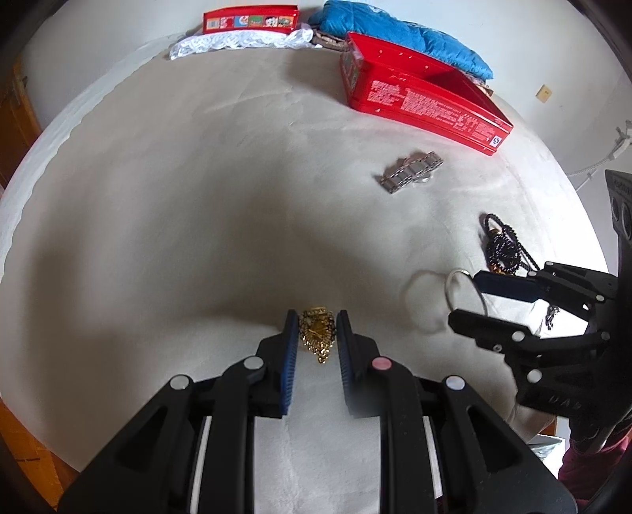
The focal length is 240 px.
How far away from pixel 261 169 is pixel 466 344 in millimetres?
211

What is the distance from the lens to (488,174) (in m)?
0.254

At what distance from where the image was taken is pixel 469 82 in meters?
0.304

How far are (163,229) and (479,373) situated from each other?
258mm

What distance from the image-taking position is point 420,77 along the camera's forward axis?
0.365 metres

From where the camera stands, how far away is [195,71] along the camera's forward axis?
10.61 inches

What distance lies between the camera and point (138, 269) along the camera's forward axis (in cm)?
13.4

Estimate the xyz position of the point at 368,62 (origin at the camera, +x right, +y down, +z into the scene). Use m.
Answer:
(0.056, -0.216, 0.197)

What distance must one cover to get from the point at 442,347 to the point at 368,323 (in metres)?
0.059

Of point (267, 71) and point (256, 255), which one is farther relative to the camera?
point (267, 71)

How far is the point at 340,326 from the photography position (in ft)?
0.363

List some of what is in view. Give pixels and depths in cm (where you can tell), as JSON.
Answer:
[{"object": "table", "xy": [157, 178], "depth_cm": 16.7}, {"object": "gold brooch", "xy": [316, 331], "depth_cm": 12.1}, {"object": "bangle", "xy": [454, 285]}]

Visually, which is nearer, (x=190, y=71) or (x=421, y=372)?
(x=421, y=372)

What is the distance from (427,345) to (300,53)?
1.666ft

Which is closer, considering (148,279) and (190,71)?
(148,279)

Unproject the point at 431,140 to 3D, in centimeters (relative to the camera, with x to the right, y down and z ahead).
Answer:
(14.3, -15.0, 25.5)

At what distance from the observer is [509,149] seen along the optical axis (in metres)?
0.326

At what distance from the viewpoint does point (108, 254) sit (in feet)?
0.434
